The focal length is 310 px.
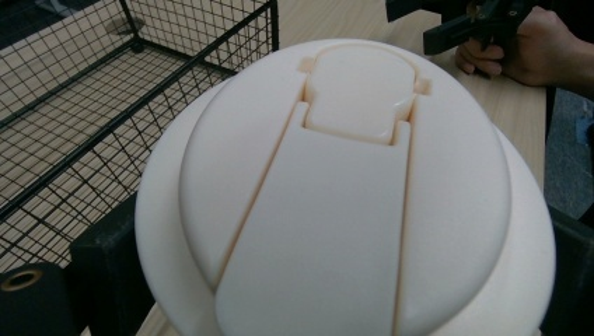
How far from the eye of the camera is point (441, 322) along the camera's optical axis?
0.166ft

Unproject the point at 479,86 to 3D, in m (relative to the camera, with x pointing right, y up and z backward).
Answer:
(0.213, 0.096, -0.352)

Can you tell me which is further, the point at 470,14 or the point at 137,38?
the point at 137,38

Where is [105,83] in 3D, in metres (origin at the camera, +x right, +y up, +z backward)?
(-0.215, 0.096, -0.340)

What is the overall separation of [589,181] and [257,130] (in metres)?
1.543

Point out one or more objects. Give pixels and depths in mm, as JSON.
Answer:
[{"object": "lid", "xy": [350, 184], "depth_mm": 60}]

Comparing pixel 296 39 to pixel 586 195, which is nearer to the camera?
pixel 296 39

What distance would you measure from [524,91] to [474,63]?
0.219 feet

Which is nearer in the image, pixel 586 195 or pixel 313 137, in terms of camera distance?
pixel 313 137

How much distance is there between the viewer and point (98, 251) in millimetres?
62

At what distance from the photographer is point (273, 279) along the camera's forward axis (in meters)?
0.052

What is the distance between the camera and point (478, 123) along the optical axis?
6.8 cm

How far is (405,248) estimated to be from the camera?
2.13 inches

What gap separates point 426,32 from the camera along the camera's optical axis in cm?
26.7

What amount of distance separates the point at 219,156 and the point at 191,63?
0.511 feet

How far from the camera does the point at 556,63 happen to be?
12.55 inches

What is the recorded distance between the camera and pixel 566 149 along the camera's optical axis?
1228mm

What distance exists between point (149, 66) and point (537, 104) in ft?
1.472
